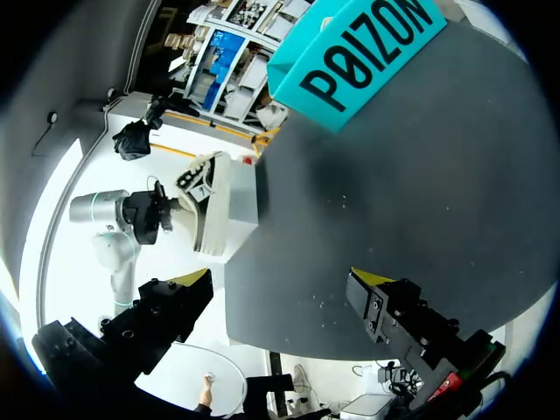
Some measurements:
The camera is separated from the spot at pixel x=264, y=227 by 0.55 meters.
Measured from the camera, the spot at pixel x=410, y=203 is 0.20 meters away.
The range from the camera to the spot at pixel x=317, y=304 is 0.29 meters.
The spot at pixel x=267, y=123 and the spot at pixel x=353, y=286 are 2.66 meters apart.
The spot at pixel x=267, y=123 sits 2.44 meters from the camera.
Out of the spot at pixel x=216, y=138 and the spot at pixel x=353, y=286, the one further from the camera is the spot at pixel x=216, y=138.
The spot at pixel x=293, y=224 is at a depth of 0.42 meters.
